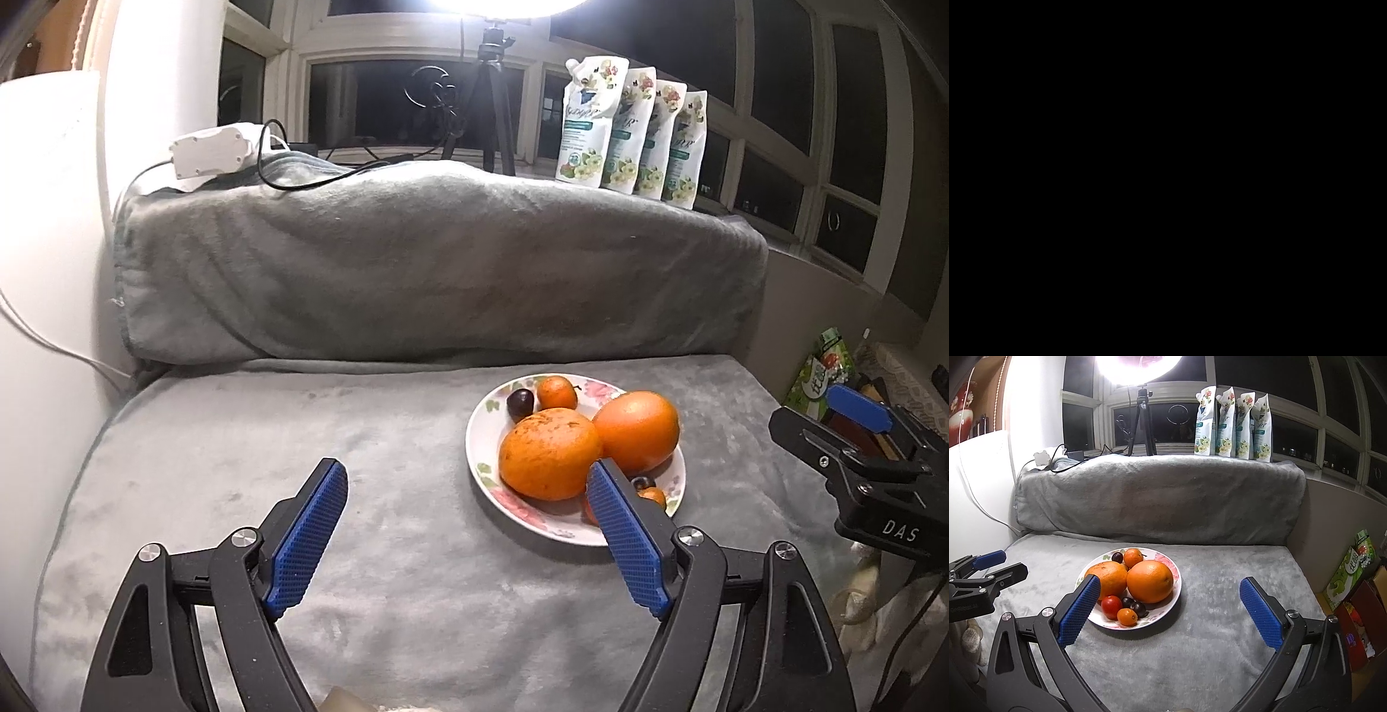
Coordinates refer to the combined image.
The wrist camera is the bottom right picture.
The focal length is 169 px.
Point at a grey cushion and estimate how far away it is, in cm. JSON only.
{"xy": [1160, 498], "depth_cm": 34.8}
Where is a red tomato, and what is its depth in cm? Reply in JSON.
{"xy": [1112, 607], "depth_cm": 20.1}
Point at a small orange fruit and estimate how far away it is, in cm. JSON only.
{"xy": [1127, 617], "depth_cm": 18.8}
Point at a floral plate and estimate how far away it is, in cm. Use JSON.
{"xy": [1158, 612], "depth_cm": 21.3}
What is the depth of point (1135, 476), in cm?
33.0
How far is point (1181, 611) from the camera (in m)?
0.237
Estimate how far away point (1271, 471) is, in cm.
29.4
